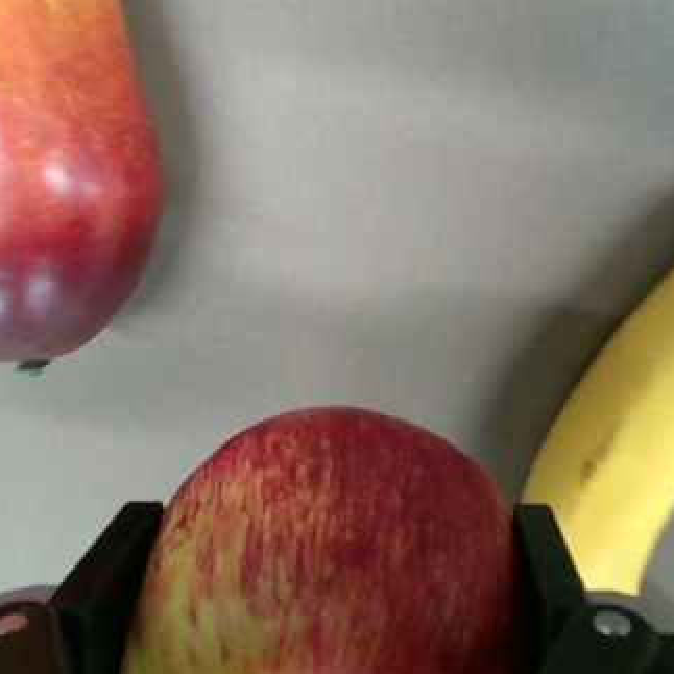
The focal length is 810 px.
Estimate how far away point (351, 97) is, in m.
0.222
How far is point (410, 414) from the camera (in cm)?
25.9
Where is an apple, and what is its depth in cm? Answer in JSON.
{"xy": [326, 583], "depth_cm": 11.9}
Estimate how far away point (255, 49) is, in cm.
21.7
